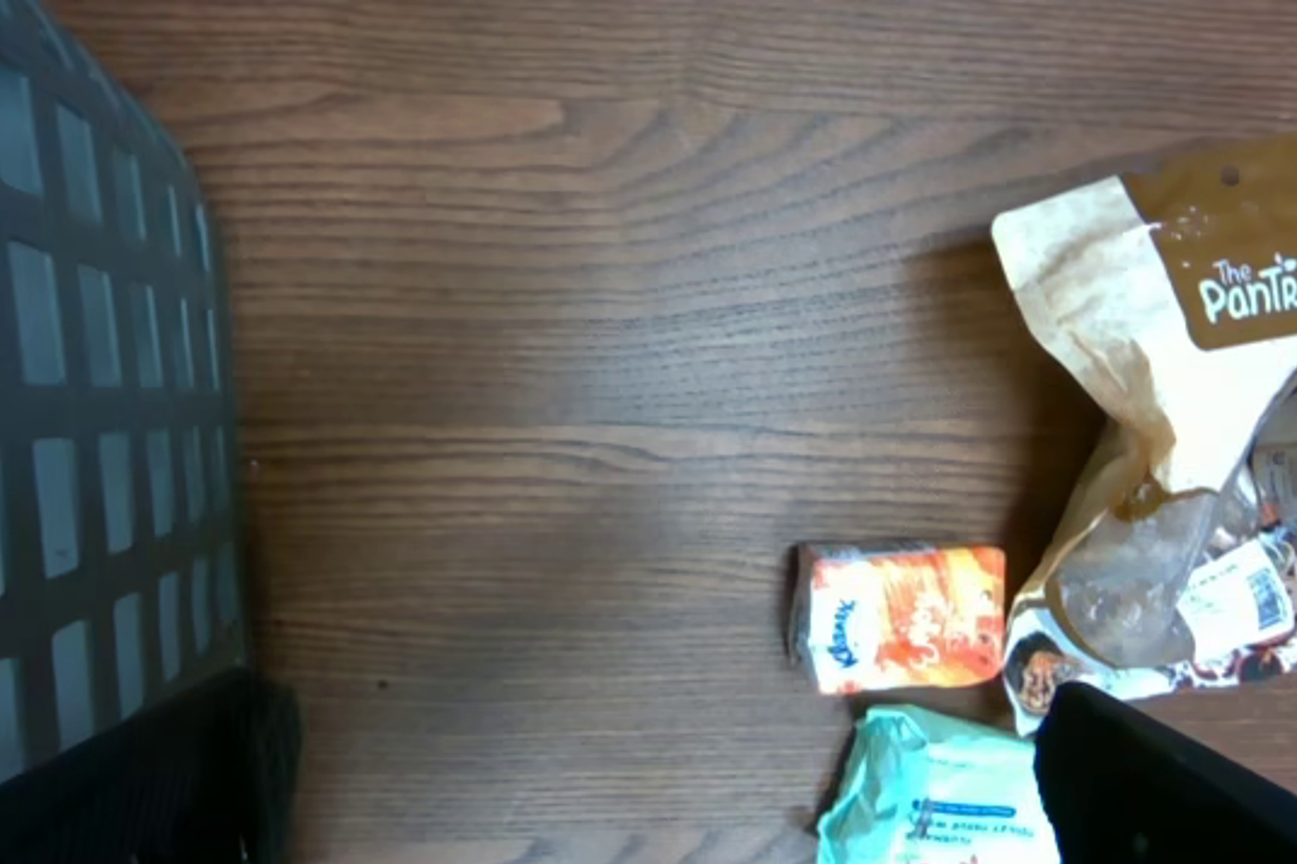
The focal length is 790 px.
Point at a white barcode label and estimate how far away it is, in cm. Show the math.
Pixel: (1235, 606)
Edge pixels: (1217, 559), (1248, 645)
Span in pixels = √((1248 - 1217)² + (645 - 559)²) = 91 px
Actual span ≈ 3.6 cm
Distance = focal length × actual span / span in pixels = 790 × 3.6 / 91 = 31.3 cm
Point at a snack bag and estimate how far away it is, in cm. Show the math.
Pixel: (896, 603)
Edge pixels: (790, 619), (1002, 619)
Span in pixels = 1002 - 790 = 212 px
Actual span ≈ 7.9 cm
Distance = focal length × actual span / span in pixels = 790 × 7.9 / 212 = 29.4 cm
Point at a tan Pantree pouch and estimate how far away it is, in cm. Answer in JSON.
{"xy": [1186, 267], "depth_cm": 24.7}
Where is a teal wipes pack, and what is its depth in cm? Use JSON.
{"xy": [935, 811], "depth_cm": 29.4}
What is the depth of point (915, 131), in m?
0.310
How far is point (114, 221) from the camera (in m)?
0.183
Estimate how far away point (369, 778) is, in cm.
29.9
